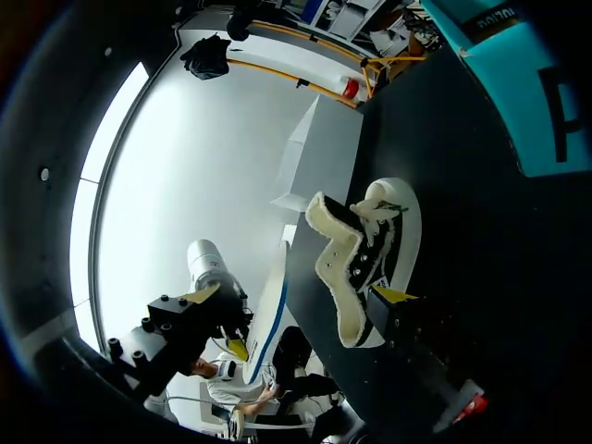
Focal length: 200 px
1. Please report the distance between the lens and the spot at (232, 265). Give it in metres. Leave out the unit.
1.53
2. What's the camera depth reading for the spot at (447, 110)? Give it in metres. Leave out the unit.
0.20
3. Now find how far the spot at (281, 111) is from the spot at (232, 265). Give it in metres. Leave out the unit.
1.49
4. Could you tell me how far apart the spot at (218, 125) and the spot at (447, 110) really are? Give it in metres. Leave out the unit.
1.77
